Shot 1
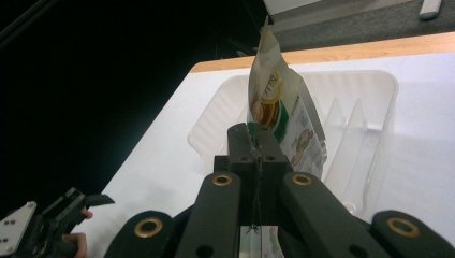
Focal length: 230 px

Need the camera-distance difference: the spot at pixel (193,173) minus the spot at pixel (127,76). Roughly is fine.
about -0.53 m

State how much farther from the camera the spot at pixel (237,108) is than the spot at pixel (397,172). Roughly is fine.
about 0.14 m

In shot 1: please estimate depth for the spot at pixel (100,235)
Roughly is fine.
about 0.46 m

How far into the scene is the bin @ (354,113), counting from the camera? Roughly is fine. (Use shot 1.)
about 0.26 m

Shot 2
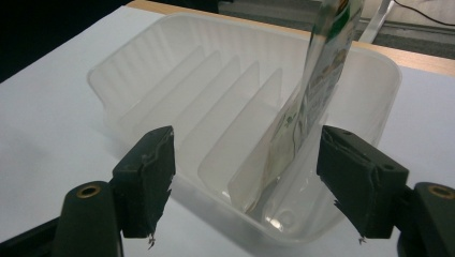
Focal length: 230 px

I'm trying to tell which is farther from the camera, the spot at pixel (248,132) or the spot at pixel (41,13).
the spot at pixel (41,13)

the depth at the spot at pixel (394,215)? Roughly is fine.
about 0.07 m

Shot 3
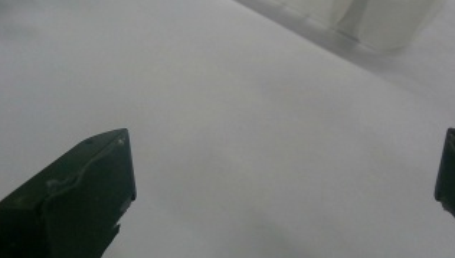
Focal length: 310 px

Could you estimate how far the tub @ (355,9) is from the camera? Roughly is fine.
about 0.21 m

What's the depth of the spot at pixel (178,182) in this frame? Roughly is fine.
about 0.19 m

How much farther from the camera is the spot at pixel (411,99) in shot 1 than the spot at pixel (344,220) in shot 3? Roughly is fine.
0.12 m

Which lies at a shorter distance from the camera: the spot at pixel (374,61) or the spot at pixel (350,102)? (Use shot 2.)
the spot at pixel (374,61)

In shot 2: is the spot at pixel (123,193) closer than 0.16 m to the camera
yes

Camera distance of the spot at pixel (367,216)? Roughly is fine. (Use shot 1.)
about 0.24 m

